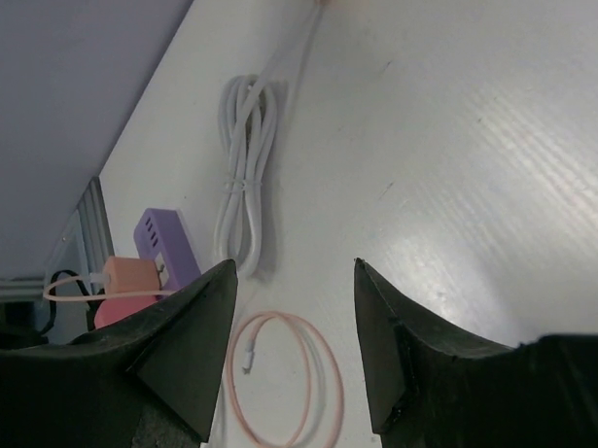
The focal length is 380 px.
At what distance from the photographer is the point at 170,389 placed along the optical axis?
80 millimetres

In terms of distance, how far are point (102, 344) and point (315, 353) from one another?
0.751 ft

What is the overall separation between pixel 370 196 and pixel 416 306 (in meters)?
0.171

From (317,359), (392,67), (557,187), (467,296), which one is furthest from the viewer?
(317,359)

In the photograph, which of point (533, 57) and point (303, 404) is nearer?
point (533, 57)

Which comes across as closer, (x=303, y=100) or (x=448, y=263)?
(x=448, y=263)

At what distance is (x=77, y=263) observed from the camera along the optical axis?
63.1 centimetres

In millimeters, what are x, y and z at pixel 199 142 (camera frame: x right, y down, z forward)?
(-109, -90, 421)

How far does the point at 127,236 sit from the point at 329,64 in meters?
0.368

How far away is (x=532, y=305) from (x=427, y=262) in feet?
0.196

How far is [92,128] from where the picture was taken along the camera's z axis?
558 millimetres

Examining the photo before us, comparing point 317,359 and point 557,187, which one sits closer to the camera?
point 557,187

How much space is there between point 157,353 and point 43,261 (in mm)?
805

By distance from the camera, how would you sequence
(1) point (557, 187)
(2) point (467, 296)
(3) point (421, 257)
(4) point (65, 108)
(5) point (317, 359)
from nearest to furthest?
(1) point (557, 187), (2) point (467, 296), (3) point (421, 257), (5) point (317, 359), (4) point (65, 108)

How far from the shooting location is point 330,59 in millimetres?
301

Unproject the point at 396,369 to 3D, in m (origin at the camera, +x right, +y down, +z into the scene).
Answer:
(0.018, 0.028, 0.072)

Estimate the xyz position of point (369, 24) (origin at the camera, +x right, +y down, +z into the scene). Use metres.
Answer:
(0.052, -0.147, 0.278)

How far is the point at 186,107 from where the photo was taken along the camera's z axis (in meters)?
0.450

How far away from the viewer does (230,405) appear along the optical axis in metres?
0.341

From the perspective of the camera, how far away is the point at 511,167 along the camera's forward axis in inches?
7.97

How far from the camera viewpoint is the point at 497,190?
0.206 m

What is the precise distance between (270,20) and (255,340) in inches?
11.51

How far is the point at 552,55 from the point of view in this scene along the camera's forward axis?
0.194 meters
